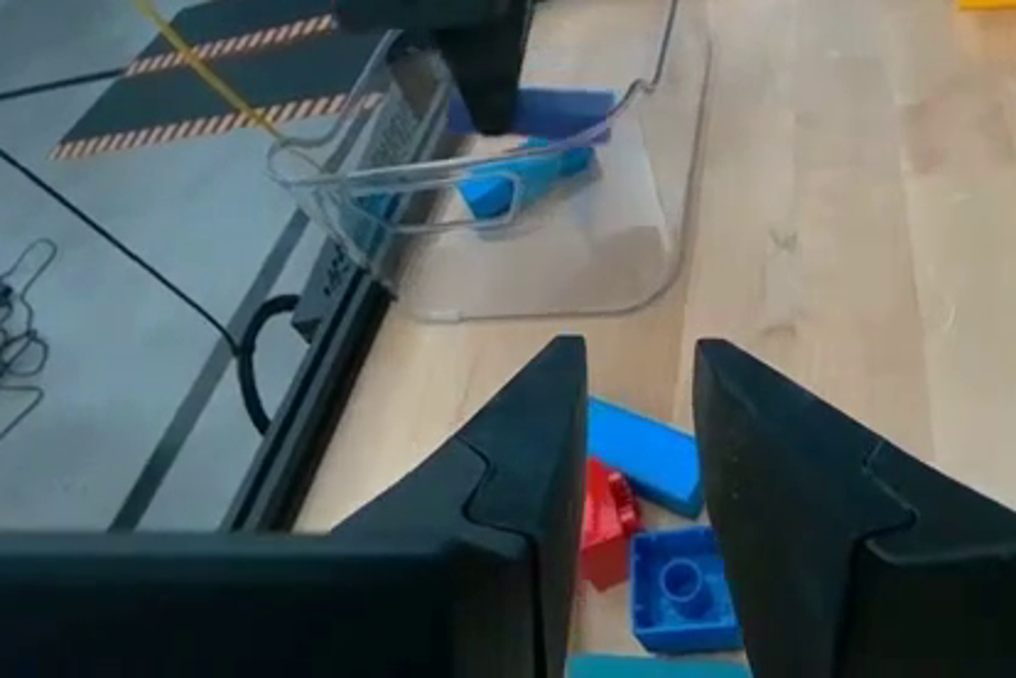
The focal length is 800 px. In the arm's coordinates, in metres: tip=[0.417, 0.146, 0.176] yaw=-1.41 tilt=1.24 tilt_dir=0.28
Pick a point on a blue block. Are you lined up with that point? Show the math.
Blue block: pixel (683, 615)
Where the gripper would land, going straight down: below the picture
Error right in the picture: about -0.031 m
Error up in the picture: about 0.041 m
Picture right, in the arm's axes = (cos(yaw), sin(yaw)) = (cos(-1.41), sin(-1.41)) = (0.160, -0.987)
Picture up, in the arm's axes = (-sin(yaw), cos(yaw)) = (0.987, 0.160)
Move = error right * picture right + error up * picture up = -0.031 * (0.160, -0.987) + 0.041 * (0.987, 0.160) = (0.036, 0.037) m
Target = tip + move = (0.417, 0.146) + (0.036, 0.037) = (0.453, 0.183) m
Distance to move = sqrt(0.036^2 + 0.037^2) = 0.052 m
Lined up (within 0.02 m)? 0.052 >= 0.02, so no
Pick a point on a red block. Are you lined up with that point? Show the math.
Red block: pixel (607, 492)
Where the gripper would land, going straight down: below the picture
Error right in the picture: about -0.051 m
Error up in the picture: about 0.081 m
Picture right, in the arm's axes = (cos(yaw), sin(yaw)) = (cos(-1.41), sin(-1.41)) = (0.160, -0.987)
Picture up, in the arm's axes = (-sin(yaw), cos(yaw)) = (0.987, 0.160)
Move = error right * picture right + error up * picture up = -0.051 * (0.160, -0.987) + 0.081 * (0.987, 0.160) = (0.072, 0.063) m
Target = tip + move = (0.417, 0.146) + (0.072, 0.063) = (0.489, 0.209) m
Distance to move = sqrt(0.072^2 + 0.063^2) = 0.096 m
Lined up (within 0.02 m)? 0.096 >= 0.02, so no
